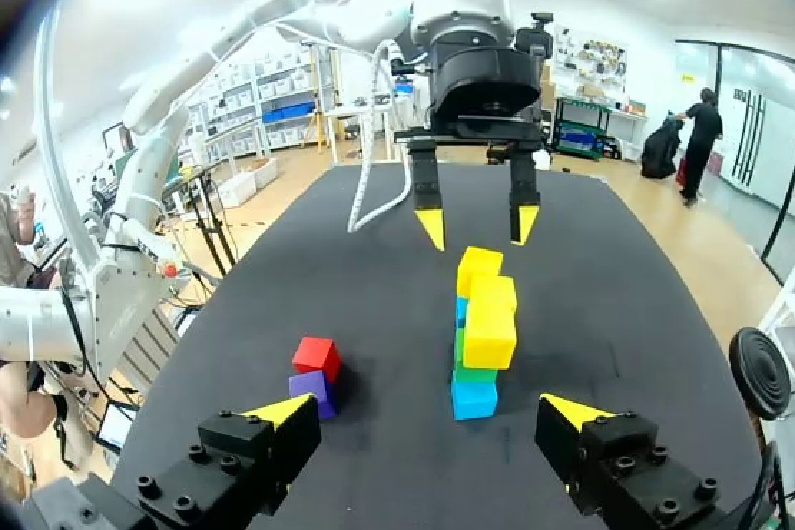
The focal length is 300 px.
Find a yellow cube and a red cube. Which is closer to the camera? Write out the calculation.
Yellow cube: at (489, 325), depth ≈ 18.1 cm
Red cube: at (317, 354), depth ≈ 23.6 cm
Comparison: 18.1 < 23.6
Closer to the camera: yellow cube
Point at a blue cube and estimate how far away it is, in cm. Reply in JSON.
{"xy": [473, 397], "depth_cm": 20.9}
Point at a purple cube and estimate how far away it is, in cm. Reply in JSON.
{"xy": [310, 383], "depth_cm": 21.4}
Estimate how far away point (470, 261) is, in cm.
23.1
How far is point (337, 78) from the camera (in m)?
3.291
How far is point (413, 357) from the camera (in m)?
0.271
